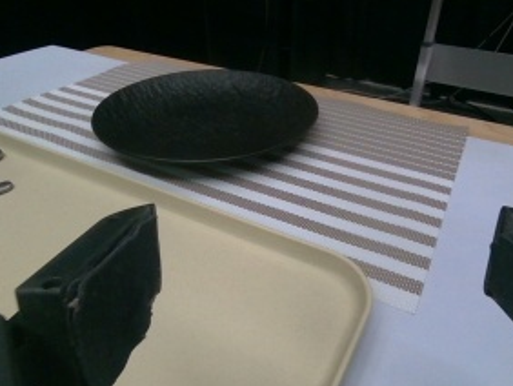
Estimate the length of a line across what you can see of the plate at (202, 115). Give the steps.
True size ~ 20.2 cm
Edges: (93, 116), (317, 116)
Apparent size = 317 - 93 = 224 px
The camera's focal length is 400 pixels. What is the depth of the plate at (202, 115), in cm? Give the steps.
Distance from the camera = focal length * true size / apparent size = 400 * 20.2 / 224 = 36.1 cm
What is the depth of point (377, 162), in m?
0.343
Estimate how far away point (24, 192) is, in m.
0.291
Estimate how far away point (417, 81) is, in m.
1.631
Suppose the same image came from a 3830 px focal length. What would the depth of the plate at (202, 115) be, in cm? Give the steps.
Distance from the camera = focal length * true size / apparent size = 3830 * 20.2 / 224 = 345.4 cm
